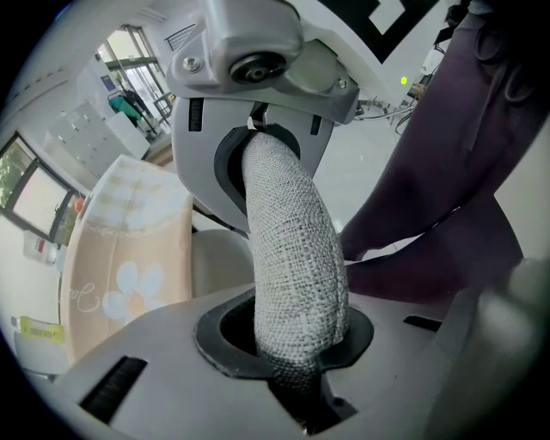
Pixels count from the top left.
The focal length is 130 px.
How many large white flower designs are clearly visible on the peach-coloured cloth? One flower design.
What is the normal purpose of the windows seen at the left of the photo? Windows are normally used to let daylight into a room.
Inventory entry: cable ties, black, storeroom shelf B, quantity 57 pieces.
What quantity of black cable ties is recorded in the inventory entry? The recorded quantity is 57 pieces.
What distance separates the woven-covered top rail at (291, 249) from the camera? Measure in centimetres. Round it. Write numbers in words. Five centimetres.
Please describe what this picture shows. A grey gripper is positioned around a curved object covered in woven grey fabric, in a bright room with a patterned cloth to the left and a person in dark trousers to the right.
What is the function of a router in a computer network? A router forwards data packets between different networks.
